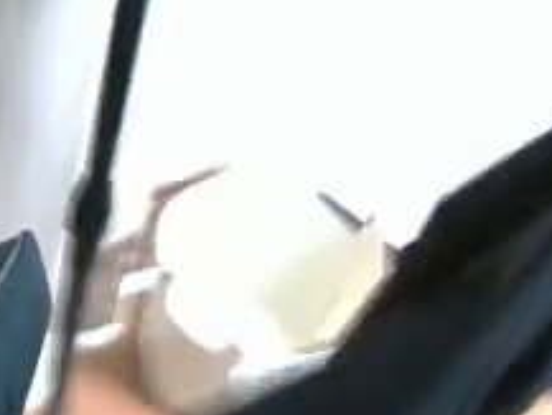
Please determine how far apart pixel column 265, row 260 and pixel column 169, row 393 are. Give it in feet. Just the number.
1.1
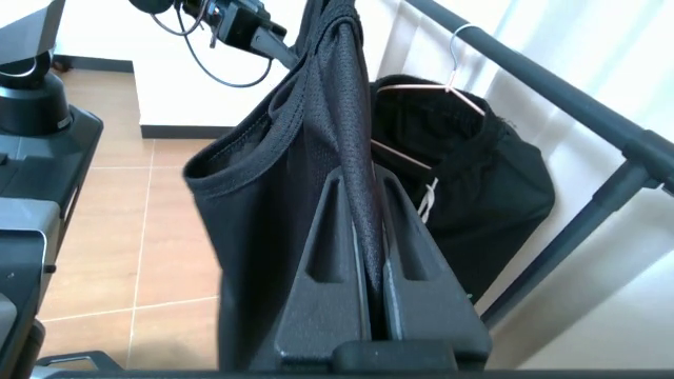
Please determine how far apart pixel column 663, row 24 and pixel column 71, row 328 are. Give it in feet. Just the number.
5.0
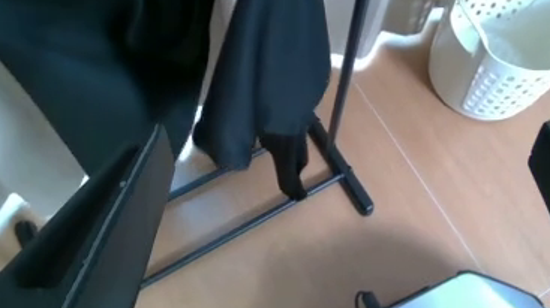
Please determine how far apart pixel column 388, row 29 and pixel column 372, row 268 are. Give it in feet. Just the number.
2.2
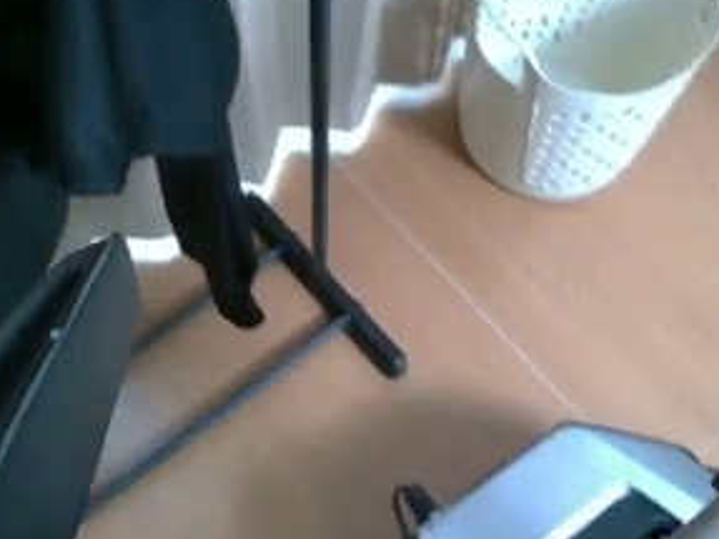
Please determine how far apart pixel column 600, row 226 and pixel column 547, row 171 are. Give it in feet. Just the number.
0.5
